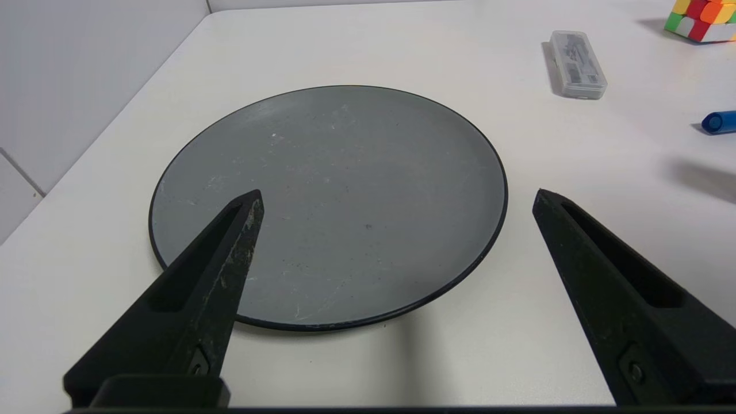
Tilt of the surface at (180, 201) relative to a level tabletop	32°
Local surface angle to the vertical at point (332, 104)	66°
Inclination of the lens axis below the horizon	46°
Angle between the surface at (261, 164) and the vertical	84°
